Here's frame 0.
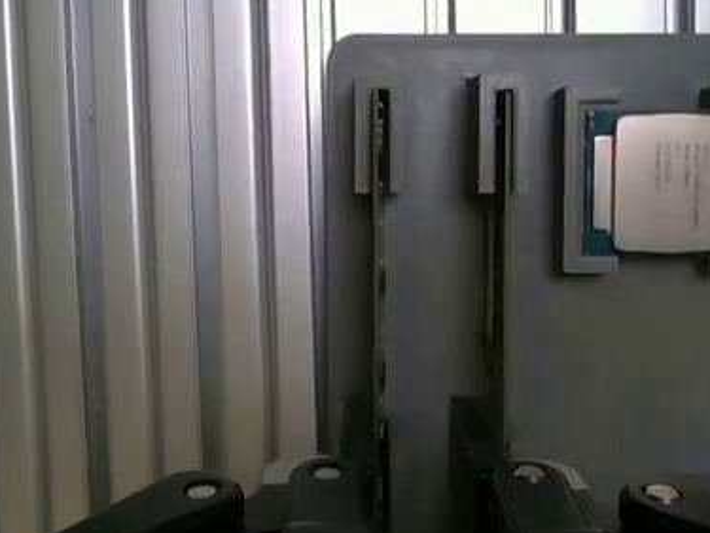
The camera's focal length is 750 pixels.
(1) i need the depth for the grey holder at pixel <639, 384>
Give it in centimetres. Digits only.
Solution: 25
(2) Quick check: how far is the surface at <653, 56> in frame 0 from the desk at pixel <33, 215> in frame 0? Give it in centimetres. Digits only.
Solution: 21
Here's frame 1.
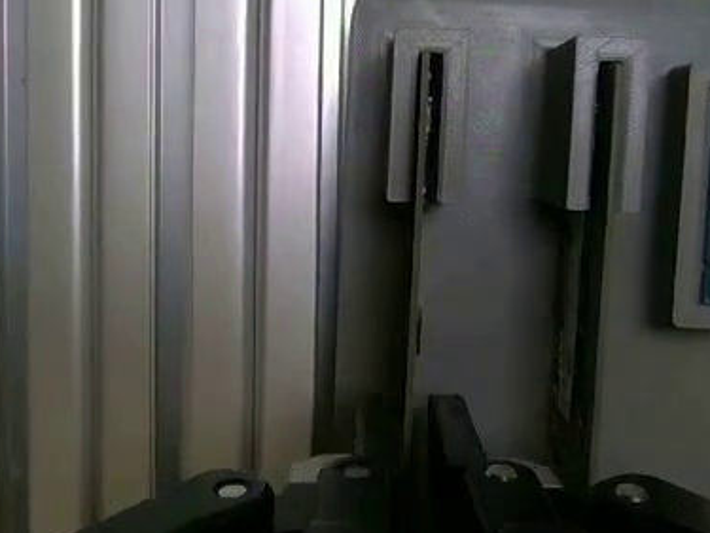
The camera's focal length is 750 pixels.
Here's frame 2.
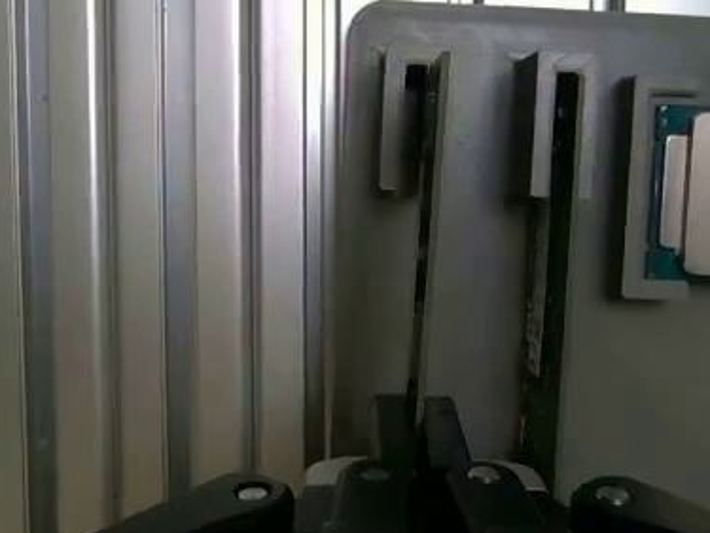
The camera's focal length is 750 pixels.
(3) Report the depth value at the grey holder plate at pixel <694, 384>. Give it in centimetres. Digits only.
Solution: 21
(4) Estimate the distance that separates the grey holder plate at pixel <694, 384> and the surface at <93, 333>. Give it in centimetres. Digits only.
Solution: 17
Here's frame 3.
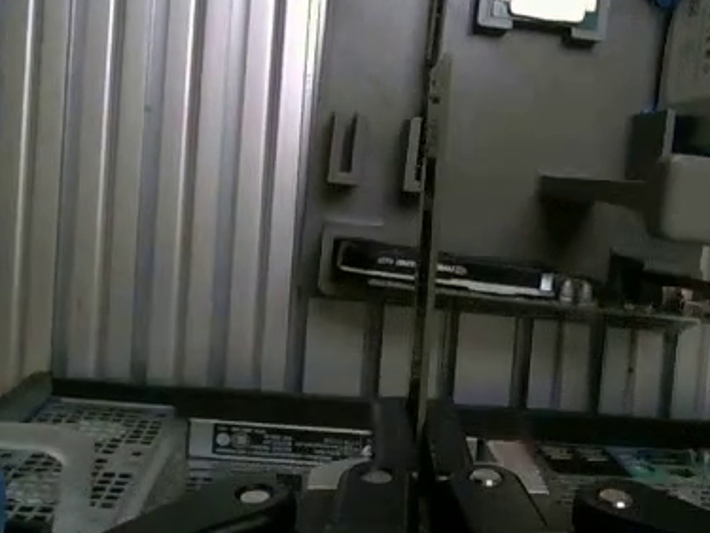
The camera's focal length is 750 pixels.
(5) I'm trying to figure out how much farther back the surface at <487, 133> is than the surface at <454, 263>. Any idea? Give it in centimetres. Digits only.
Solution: 6
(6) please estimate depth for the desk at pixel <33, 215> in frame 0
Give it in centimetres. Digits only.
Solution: 25
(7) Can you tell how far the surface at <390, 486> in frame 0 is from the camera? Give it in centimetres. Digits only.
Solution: 25
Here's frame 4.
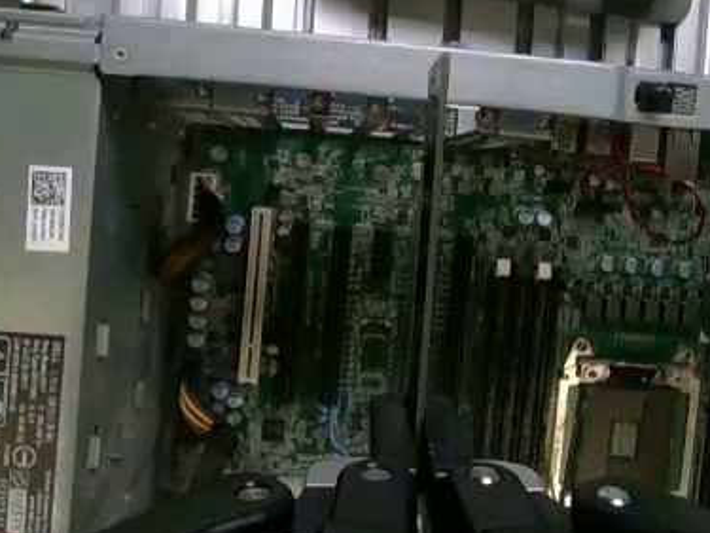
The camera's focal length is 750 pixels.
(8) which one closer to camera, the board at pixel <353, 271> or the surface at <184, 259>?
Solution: surface at <184, 259>
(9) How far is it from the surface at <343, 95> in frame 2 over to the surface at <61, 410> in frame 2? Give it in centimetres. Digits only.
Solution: 12
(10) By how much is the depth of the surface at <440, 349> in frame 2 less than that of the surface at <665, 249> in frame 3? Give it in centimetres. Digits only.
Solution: 18
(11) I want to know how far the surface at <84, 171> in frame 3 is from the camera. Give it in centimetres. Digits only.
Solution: 37
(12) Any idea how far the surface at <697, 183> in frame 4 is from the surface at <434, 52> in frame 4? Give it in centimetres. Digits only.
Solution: 23
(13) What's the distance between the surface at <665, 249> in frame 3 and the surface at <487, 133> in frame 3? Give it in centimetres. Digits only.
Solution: 11
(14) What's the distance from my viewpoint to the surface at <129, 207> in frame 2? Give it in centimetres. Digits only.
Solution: 21
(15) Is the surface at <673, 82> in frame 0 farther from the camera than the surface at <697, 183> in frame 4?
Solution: no
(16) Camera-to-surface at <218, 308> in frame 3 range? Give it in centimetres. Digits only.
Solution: 38
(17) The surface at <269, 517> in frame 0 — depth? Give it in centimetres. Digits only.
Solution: 10
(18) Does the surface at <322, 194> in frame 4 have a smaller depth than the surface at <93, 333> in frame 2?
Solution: no
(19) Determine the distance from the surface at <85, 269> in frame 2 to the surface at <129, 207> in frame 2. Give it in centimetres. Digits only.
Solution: 2
